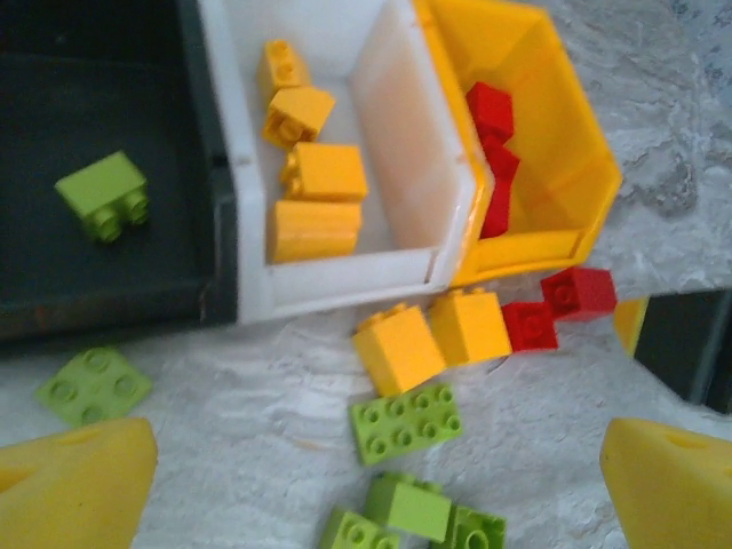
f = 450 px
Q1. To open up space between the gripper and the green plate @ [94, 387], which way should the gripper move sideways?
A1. Right.

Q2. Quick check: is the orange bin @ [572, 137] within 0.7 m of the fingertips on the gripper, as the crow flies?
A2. Yes.

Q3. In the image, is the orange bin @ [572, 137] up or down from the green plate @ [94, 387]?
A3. Up.

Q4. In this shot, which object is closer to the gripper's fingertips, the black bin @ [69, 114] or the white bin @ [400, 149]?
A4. The white bin.

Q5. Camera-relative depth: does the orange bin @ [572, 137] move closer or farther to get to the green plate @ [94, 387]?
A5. Closer.

